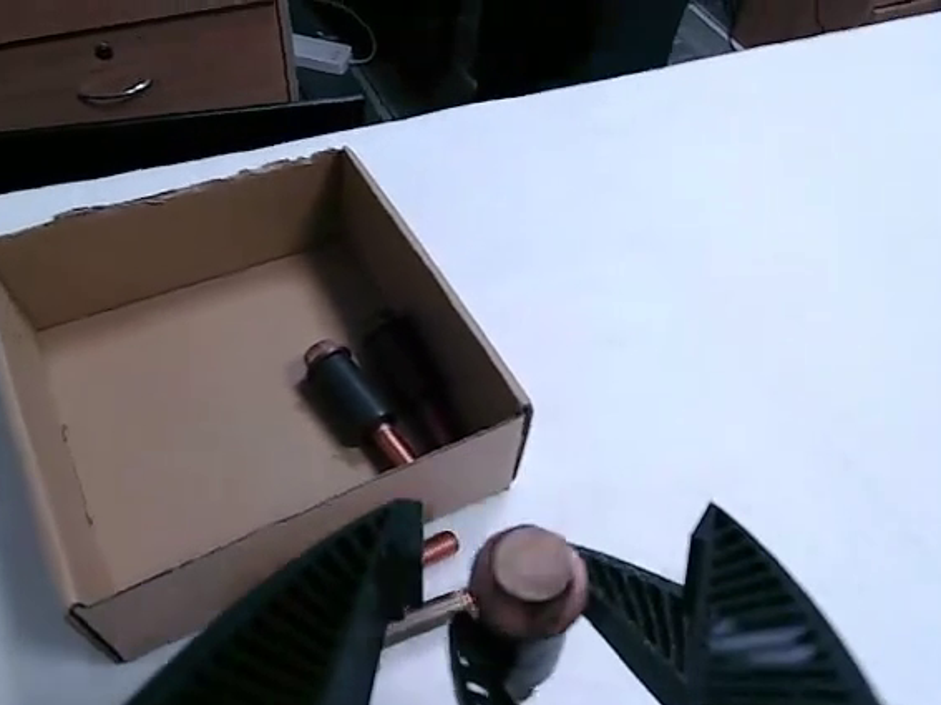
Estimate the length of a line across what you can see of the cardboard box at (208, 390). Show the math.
Actual size ≈ 14.3 cm
Opposite edges: (23, 463), (453, 296)
Size in the image = sqrt((453 - 23)^2 + (463 - 296)^2) = 461 px
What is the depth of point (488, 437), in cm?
23.7
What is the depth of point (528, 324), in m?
0.32
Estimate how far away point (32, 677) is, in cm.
23.0
